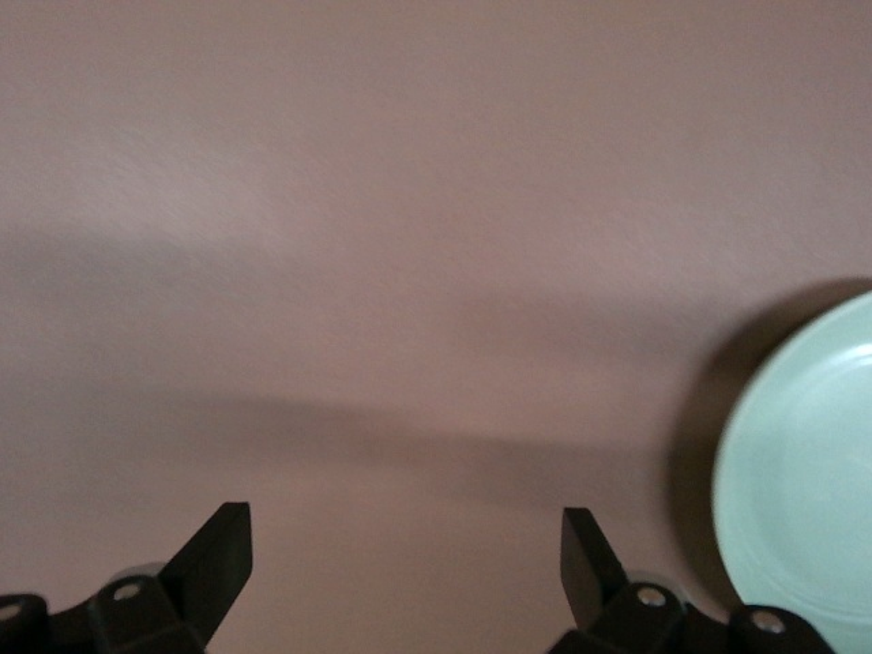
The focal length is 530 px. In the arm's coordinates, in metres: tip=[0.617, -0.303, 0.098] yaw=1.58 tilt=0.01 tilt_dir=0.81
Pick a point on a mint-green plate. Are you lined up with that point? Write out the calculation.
Mint-green plate: pixel (792, 493)
Spot straight below the gripper: (418, 438)
Gap right in the picture ≈ 0.184 m
Gap up in the picture ≈ -0.030 m
Picture right, in the arm's axes = (cos(yaw), sin(yaw)) = (cos(1.58), sin(1.58)) = (-0.009, 1.000)
Picture up, in the arm's axes = (-sin(yaw), cos(yaw)) = (-1.000, -0.009)
Move = gap right × picture right + gap up × picture up = 0.184 × (-0.009, 1.000) + (-0.030) × (-1.000, -0.009) = (0.028, 0.184) m
Target = tip + move = (0.617, -0.303) + (0.028, 0.184) = (0.645, -0.119) m
Length of the move = √(0.028² + 0.184²) = 0.186 m
Lined up (within 0.02 m)? 0.186 ≥ 0.02, so no
